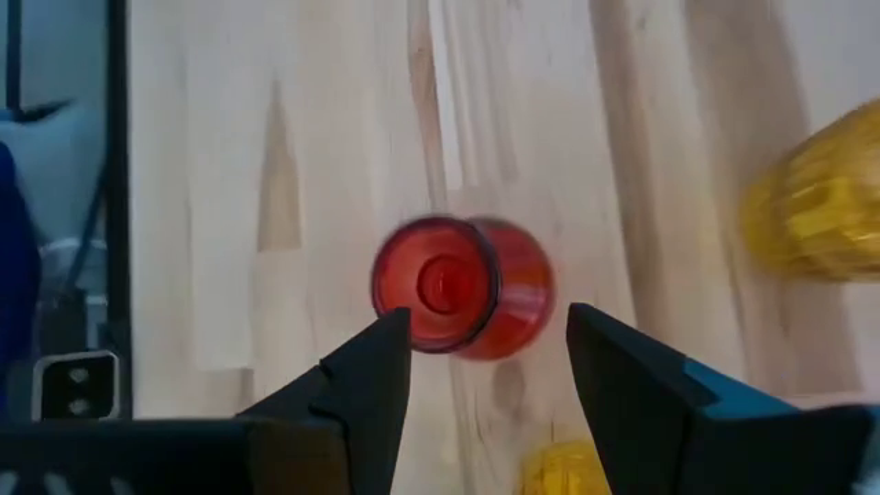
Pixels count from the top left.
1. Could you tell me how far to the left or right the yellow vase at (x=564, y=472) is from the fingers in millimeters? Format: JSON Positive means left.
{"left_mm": -44}
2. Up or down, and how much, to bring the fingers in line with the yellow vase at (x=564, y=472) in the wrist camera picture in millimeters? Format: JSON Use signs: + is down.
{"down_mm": 119}
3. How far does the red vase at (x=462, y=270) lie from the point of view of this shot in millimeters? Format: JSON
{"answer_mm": 142}
